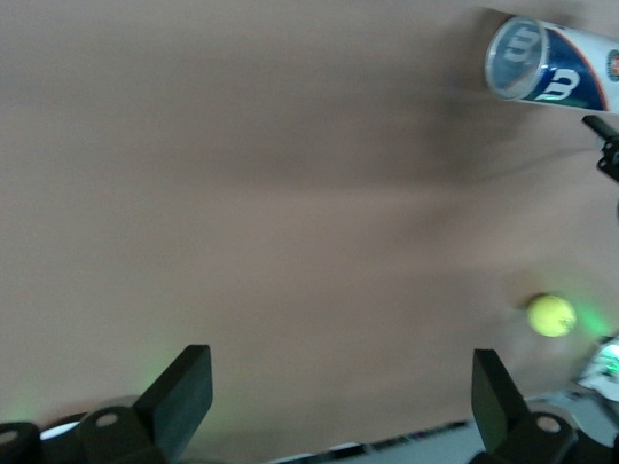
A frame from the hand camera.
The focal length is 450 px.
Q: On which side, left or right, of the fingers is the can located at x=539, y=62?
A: right
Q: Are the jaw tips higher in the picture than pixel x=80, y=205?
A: no
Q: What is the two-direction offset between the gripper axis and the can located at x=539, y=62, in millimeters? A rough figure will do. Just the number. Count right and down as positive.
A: (152, -164)
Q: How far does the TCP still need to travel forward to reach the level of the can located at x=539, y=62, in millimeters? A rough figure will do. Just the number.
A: 224
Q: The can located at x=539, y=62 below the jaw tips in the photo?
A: no
